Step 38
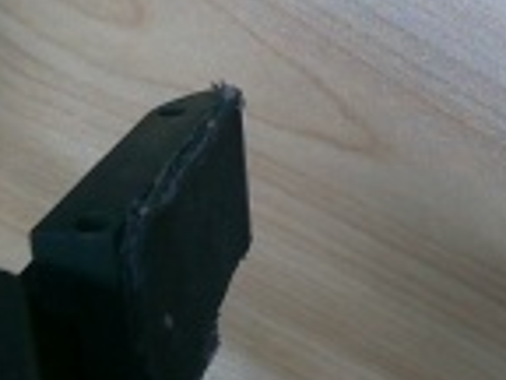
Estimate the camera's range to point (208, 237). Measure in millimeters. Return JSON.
{"result_mm": 89}
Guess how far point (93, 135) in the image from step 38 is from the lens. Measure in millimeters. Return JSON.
{"result_mm": 142}
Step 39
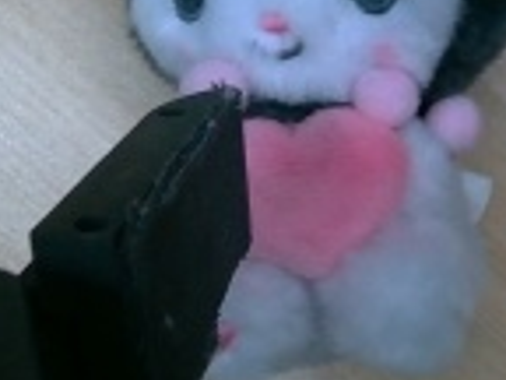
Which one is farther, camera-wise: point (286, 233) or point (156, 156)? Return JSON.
{"result": "point (286, 233)"}
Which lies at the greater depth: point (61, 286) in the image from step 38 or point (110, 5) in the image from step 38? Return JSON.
{"result": "point (110, 5) in the image from step 38"}
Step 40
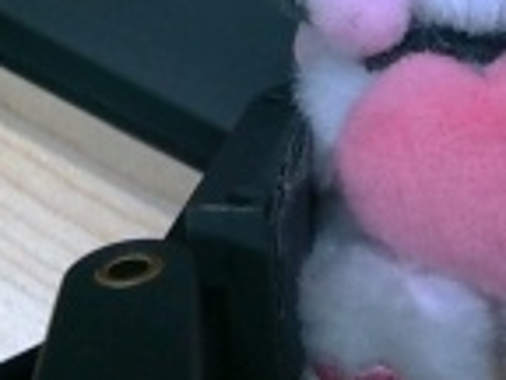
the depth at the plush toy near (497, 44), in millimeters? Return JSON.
{"result_mm": 71}
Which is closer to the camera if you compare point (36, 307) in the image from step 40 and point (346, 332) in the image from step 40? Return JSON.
{"result": "point (346, 332) in the image from step 40"}
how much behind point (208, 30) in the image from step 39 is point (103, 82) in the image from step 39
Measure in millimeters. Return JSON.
{"result_mm": 45}
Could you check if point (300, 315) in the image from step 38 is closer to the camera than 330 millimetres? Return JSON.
{"result": true}
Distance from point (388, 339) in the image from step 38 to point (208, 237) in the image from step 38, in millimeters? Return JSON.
{"result_mm": 56}
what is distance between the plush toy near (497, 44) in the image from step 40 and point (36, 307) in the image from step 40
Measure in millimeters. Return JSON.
{"result_mm": 154}
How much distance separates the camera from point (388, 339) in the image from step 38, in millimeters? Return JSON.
{"result_mm": 133}
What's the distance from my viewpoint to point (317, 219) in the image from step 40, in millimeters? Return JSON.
{"result_mm": 88}
